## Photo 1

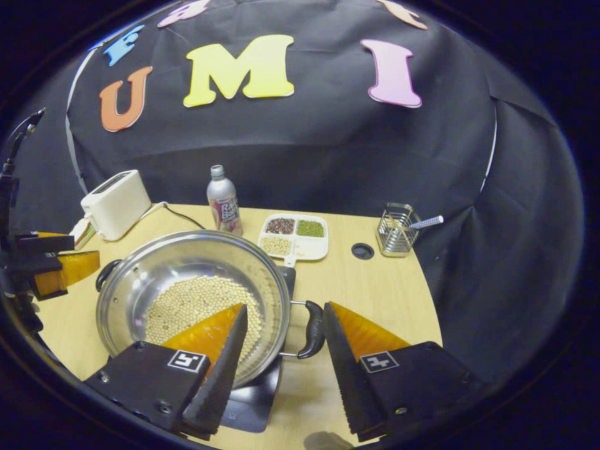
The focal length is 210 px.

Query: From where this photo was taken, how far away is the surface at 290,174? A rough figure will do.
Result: Approximately 60cm.
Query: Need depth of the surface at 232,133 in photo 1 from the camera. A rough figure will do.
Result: Approximately 52cm.
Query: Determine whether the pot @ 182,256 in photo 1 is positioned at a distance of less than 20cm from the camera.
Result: No.
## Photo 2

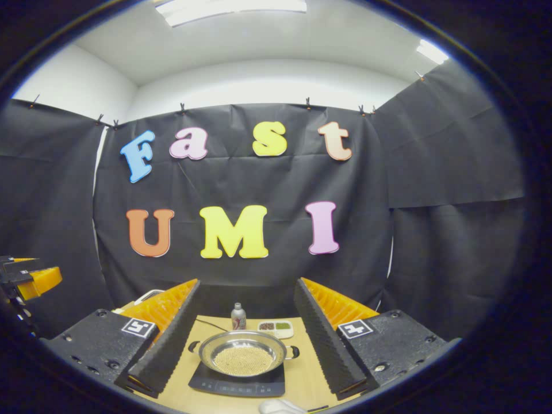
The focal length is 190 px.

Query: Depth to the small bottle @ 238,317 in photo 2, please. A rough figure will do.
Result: Approximately 61cm.
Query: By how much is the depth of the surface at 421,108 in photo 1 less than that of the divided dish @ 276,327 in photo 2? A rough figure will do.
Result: 27cm.
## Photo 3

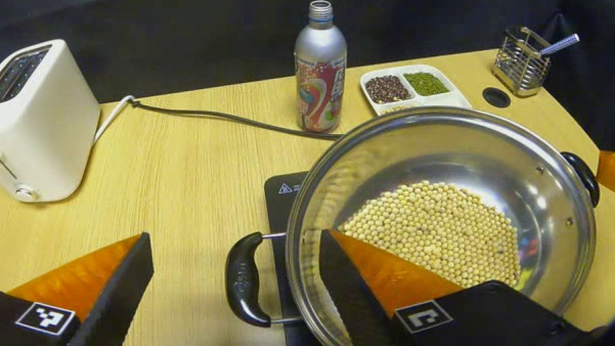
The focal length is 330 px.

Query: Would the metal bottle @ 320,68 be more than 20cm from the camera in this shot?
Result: Yes.
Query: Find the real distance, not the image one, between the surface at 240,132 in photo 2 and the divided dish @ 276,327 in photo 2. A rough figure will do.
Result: Approximately 123cm.
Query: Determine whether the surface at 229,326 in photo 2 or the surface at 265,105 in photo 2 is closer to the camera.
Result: The surface at 229,326 in photo 2.
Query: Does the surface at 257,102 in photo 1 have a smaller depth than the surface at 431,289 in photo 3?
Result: No.
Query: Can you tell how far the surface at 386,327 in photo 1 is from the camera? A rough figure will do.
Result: Approximately 27cm.
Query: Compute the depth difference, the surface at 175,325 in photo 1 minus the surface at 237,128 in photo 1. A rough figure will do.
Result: Approximately -30cm.
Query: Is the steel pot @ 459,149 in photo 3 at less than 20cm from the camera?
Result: No.
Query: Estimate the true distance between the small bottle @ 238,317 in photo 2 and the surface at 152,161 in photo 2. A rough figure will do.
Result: Approximately 111cm.
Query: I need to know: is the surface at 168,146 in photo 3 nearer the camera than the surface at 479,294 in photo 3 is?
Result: No.
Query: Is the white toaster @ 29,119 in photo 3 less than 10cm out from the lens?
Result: No.
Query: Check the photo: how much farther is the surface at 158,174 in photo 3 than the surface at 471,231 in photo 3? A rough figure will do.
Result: Approximately 6cm.
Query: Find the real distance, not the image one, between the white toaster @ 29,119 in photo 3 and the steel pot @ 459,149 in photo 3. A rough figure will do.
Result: Approximately 43cm.
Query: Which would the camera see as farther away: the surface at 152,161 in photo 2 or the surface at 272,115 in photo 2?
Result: The surface at 272,115 in photo 2.
